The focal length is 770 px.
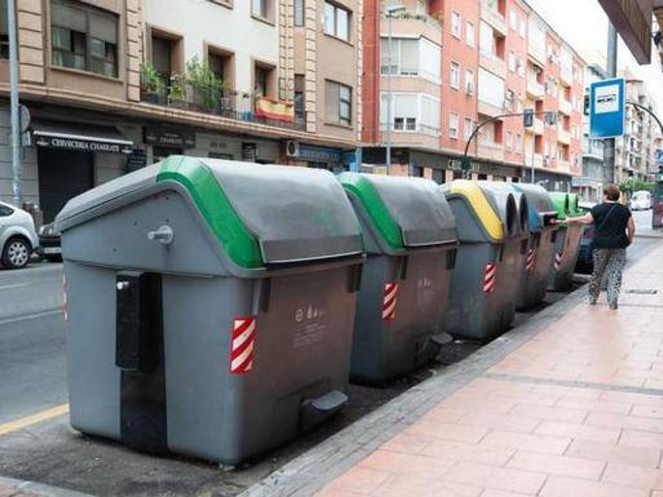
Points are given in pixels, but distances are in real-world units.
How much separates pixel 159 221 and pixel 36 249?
14158 millimetres

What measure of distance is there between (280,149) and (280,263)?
90.1ft

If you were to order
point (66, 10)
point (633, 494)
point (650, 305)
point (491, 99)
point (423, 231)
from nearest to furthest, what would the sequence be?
1. point (633, 494)
2. point (423, 231)
3. point (650, 305)
4. point (66, 10)
5. point (491, 99)

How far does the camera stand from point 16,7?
63.9ft

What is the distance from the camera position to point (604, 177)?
14587mm

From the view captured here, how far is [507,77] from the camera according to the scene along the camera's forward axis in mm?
57937

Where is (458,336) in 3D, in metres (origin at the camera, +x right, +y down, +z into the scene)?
(1.43, 0.99, 8.65)

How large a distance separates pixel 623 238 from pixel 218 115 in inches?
727

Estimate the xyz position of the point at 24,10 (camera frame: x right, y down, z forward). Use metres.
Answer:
(-7.86, -6.10, 19.62)

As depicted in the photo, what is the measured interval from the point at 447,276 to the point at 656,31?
5.21 metres

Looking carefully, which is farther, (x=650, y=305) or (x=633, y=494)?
(x=650, y=305)

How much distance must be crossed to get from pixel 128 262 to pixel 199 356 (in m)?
0.74

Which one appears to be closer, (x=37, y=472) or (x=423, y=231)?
(x=37, y=472)

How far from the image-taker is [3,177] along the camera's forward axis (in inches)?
809

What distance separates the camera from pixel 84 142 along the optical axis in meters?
21.4

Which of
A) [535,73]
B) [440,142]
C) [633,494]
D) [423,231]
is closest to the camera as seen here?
[633,494]

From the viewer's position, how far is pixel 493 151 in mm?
55361

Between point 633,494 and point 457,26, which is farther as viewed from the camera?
point 457,26

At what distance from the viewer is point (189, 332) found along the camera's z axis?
14.7 feet

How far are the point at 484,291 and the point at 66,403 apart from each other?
4.54m

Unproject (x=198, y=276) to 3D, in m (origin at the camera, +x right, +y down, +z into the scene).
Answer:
(-0.76, 0.16, 4.41)

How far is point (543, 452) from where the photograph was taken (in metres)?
4.62

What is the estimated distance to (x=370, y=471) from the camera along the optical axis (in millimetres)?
4299
